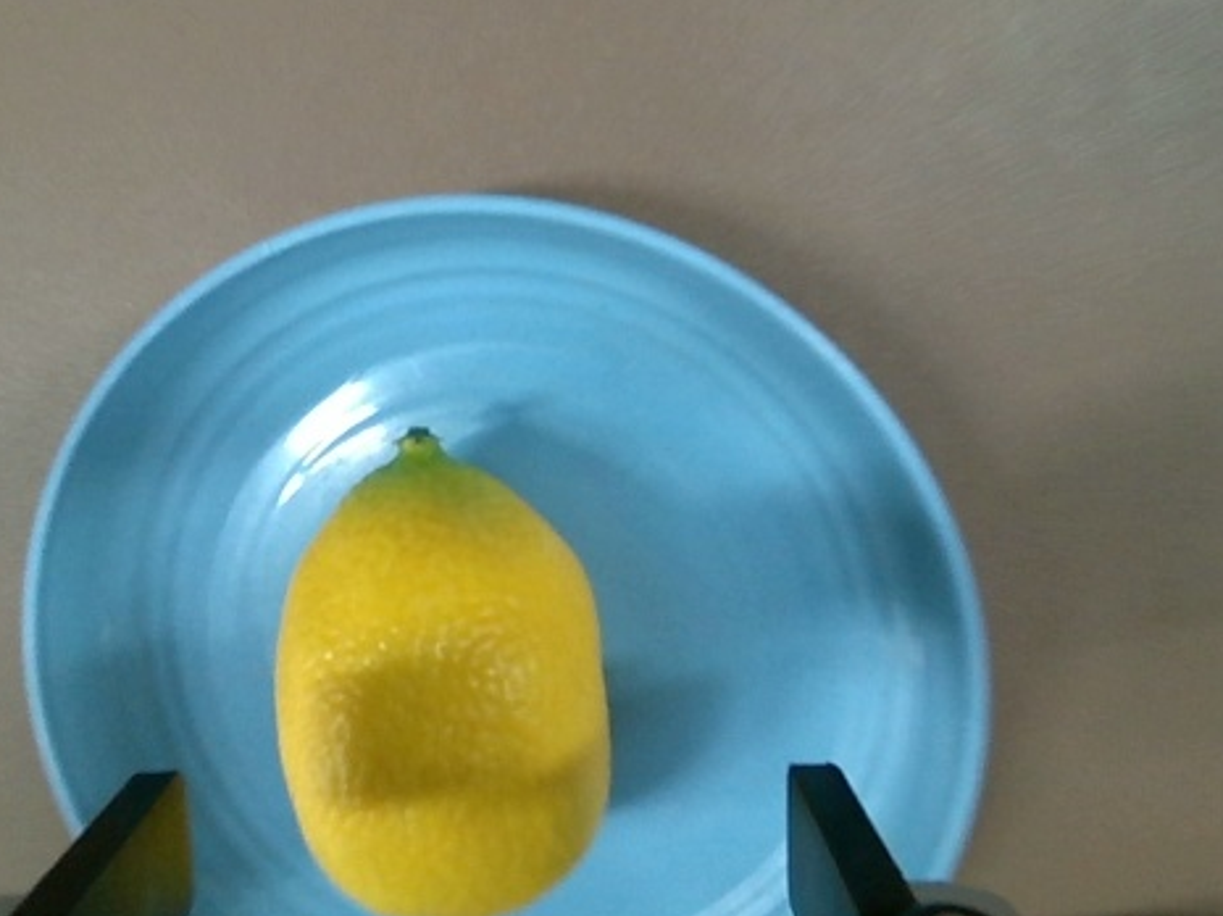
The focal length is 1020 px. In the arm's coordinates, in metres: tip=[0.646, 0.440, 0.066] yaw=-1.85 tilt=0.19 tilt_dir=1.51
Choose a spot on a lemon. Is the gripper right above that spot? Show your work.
Lemon: pixel (443, 727)
Spot straight below the gripper: (494, 775)
Gap right in the picture ≈ -0.008 m
Gap up in the picture ≈ 0.008 m
Picture right, in the arm's axes = (cos(yaw), sin(yaw)) = (cos(-1.85), sin(-1.85)) = (-0.276, -0.961)
Picture up, in the arm's axes = (-sin(yaw), cos(yaw)) = (0.961, -0.276)
Move = gap right × picture right + gap up × picture up = -0.008 × (-0.276, -0.961) + 0.008 × (0.961, -0.276) = (0.010, 0.005) m
New position = tip + move = (0.646, 0.440) + (0.010, 0.005) = (0.656, 0.445) m
Distance to move = √(0.010² + 0.005²) = 0.011 m
Lined up (within 0.02 m)? 0.011 < 0.02, so yes
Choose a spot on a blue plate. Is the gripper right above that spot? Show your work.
Blue plate: pixel (753, 517)
Spot straight below the gripper: (494, 775)
Gap right in the picture ≈ 0.041 m
Gap up in the picture ≈ 0.031 m
Picture right, in the arm's axes = (cos(yaw), sin(yaw)) = (cos(-1.85), sin(-1.85)) = (-0.276, -0.961)
Picture up, in the arm's axes = (-sin(yaw), cos(yaw)) = (0.961, -0.276)
Move = gap right × picture right + gap up × picture up = 0.041 × (-0.276, -0.961) + 0.031 × (0.961, -0.276) = (0.018, -0.048) m
New position = tip + move = (0.646, 0.440) + (0.018, -0.048) = (0.664, 0.392) m
Distance to move = √(0.018² + (-0.048)²) = 0.051 m
Lined up (within 0.02 m)? 0.051 ≥ 0.02, so no
